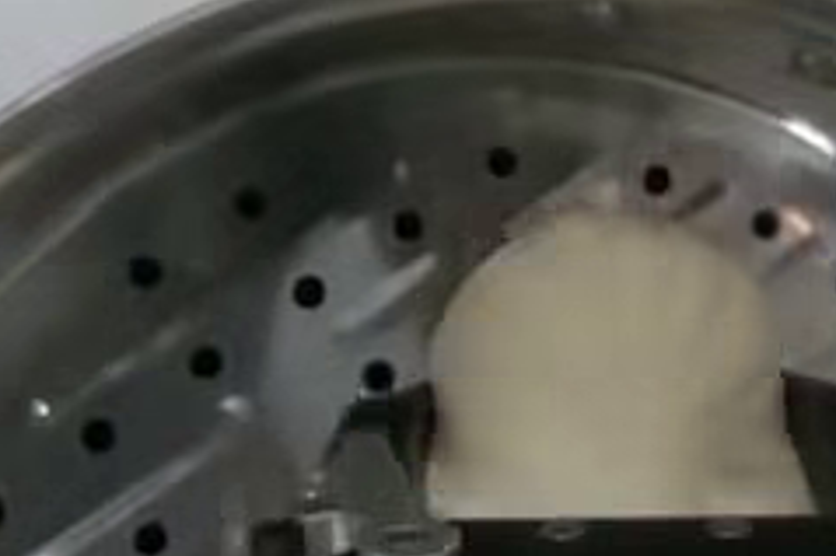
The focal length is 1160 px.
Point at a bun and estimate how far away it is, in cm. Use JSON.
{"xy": [610, 340], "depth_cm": 23.6}
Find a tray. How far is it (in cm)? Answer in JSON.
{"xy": [141, 393], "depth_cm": 24.3}
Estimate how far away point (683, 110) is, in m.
0.262
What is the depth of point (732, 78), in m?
0.258
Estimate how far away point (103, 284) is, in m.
0.230
